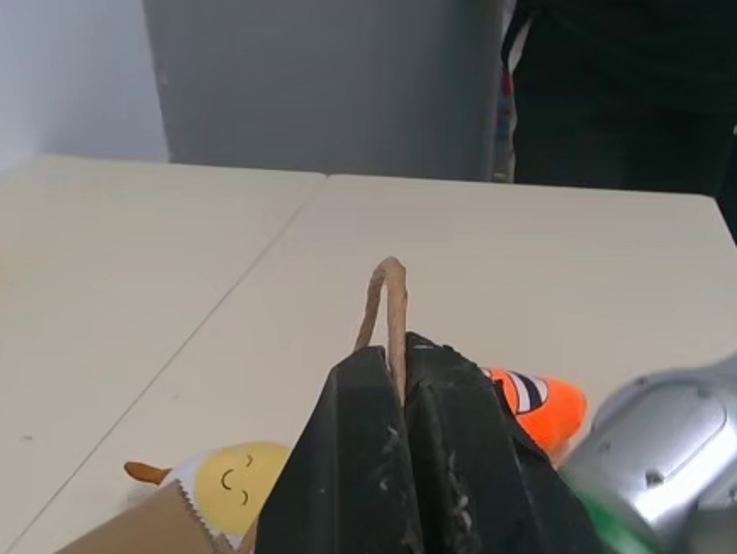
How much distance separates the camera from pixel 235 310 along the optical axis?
519 mm

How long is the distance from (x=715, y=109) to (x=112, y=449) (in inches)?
33.74

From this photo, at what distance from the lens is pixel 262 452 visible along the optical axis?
1.008 feet

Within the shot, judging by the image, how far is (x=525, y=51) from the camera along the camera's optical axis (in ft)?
3.058

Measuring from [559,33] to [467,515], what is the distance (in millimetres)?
947

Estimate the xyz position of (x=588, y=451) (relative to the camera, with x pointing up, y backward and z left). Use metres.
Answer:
(-0.056, -0.217, -0.070)

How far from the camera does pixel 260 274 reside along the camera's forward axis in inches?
22.38

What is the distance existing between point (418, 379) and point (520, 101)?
0.927m

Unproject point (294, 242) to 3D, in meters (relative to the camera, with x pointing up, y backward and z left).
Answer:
(0.031, -0.623, 0.068)

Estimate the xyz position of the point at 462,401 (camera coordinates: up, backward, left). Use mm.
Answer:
(-14, -74, -10)

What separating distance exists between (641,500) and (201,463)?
193 millimetres

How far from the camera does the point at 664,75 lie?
35.45 inches

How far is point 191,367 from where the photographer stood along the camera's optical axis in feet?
1.505

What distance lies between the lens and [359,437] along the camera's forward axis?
0.221ft

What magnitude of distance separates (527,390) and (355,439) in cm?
29.3

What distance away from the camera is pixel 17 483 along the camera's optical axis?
36.9 centimetres

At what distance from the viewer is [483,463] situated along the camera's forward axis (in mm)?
64

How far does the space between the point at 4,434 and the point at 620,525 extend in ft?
1.204
